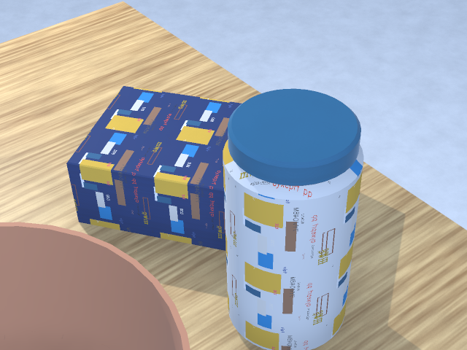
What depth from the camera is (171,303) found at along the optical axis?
0.332 m

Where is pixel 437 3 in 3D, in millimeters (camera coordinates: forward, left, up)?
(2365, -656, 553)

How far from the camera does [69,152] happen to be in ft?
1.996

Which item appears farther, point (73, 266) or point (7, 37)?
point (7, 37)

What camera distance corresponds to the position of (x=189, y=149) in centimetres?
51.5

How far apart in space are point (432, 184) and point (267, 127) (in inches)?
54.07

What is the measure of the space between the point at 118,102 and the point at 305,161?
24.5 cm

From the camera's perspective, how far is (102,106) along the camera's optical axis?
659mm

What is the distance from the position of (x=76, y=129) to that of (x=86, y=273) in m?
0.272

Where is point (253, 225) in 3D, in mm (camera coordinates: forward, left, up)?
(384, -10, -26)

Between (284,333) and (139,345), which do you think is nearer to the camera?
(139,345)

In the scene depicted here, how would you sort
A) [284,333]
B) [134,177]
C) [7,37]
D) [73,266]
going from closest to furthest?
[73,266]
[284,333]
[134,177]
[7,37]

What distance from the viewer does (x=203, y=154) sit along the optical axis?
1.674 ft

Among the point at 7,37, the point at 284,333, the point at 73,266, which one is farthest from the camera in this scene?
the point at 7,37

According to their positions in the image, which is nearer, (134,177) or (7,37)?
(134,177)

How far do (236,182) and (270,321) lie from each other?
9.8 cm

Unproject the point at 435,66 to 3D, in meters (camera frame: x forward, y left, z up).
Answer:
(2.069, -0.570, 0.305)

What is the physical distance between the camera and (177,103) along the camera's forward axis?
559mm

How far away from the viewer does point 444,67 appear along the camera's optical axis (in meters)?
2.065

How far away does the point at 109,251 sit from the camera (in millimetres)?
361

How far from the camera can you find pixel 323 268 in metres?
0.401

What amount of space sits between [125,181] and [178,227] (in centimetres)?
4.9

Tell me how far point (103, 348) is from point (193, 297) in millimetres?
83
